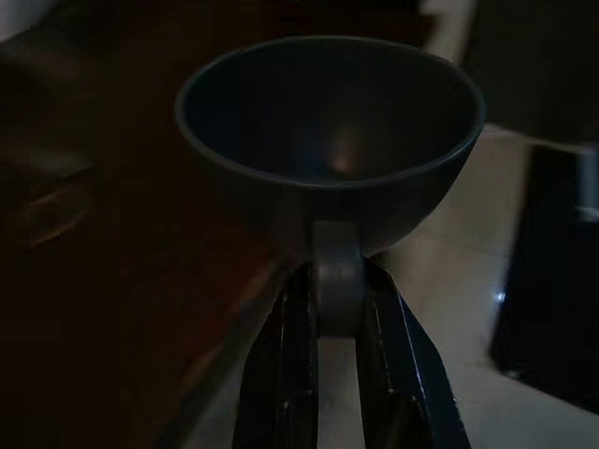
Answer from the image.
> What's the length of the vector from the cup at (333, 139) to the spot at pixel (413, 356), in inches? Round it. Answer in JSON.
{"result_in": 5}
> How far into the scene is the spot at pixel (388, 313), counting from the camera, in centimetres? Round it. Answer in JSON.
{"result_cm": 8}
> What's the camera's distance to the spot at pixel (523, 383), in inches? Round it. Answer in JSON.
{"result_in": 32}
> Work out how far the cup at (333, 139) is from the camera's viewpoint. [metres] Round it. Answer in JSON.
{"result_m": 0.18}
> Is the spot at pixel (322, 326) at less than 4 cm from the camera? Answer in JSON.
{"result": false}
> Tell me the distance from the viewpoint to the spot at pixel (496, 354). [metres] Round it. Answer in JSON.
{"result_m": 0.84}
